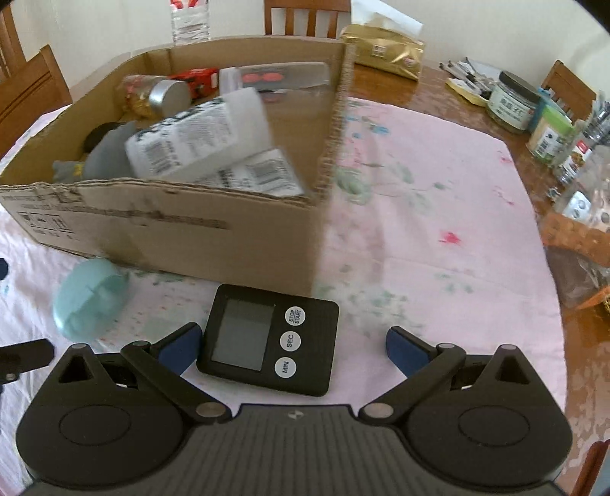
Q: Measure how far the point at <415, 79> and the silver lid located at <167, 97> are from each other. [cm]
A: 34.4
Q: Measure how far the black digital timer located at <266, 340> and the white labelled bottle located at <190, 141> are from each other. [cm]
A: 11.4
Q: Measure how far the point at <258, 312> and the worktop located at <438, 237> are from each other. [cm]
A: 13.5
